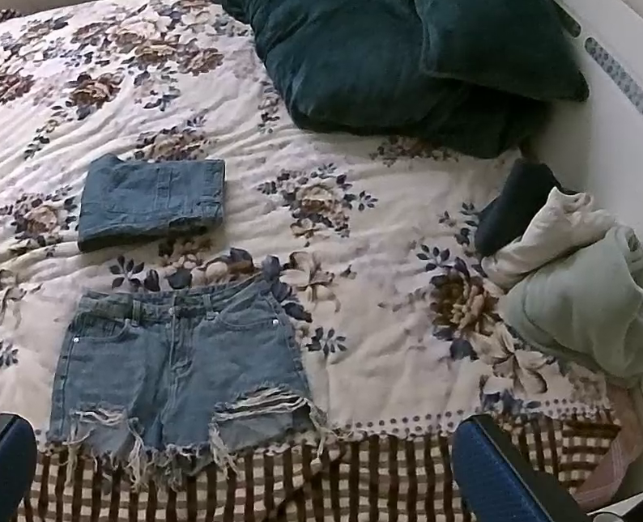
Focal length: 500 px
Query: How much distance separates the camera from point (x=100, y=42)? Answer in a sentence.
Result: The distance from the camera to point (x=100, y=42) is 1.340 m.
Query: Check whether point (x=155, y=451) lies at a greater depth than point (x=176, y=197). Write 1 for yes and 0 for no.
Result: 0
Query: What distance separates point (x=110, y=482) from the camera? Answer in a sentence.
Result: The distance between the lens and point (x=110, y=482) is 0.631 m.
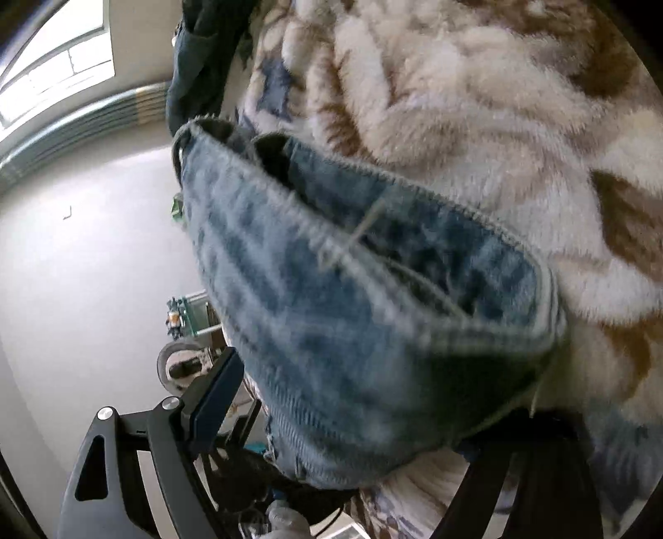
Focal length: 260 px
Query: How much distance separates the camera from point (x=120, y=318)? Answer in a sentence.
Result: The distance from the camera to point (x=120, y=318) is 1.513 m.
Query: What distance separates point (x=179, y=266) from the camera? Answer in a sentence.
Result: The distance between the lens and point (x=179, y=266) is 1.858 m.
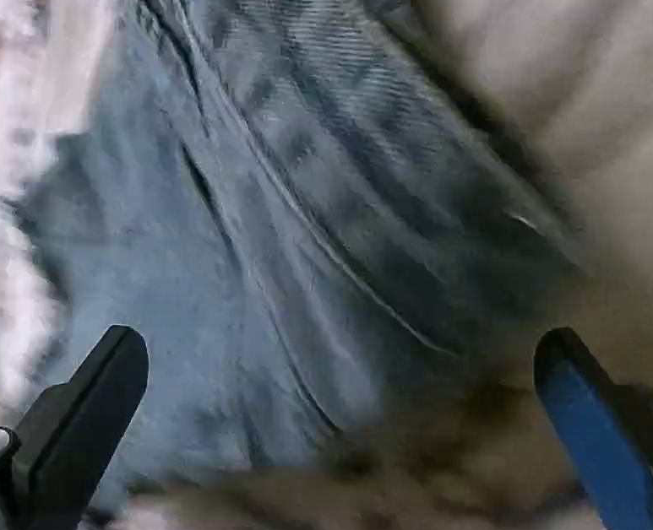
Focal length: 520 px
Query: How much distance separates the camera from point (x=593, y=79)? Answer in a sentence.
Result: The distance from the camera to point (x=593, y=79) is 0.125 m.
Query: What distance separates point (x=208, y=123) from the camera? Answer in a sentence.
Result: The distance between the lens and point (x=208, y=123) is 0.175 m.
